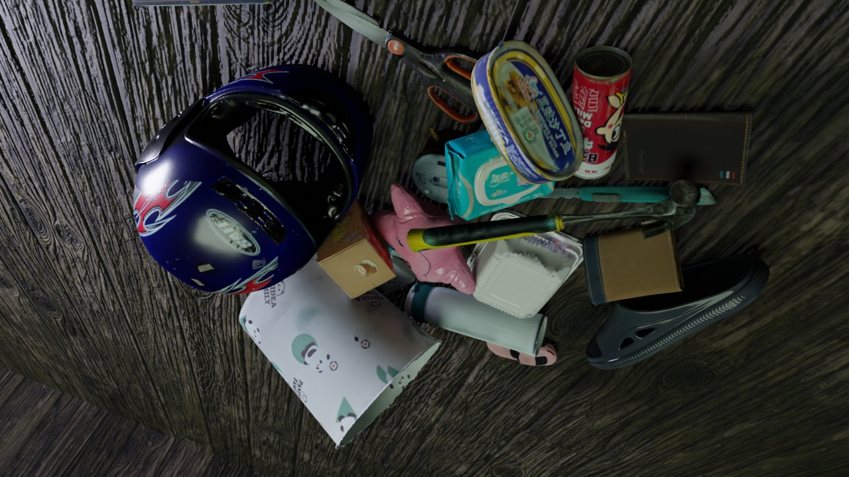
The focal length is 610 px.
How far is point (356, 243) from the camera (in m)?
0.844
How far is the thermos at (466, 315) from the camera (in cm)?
96.4
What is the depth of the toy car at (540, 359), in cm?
103.7
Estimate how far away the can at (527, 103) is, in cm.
61.2
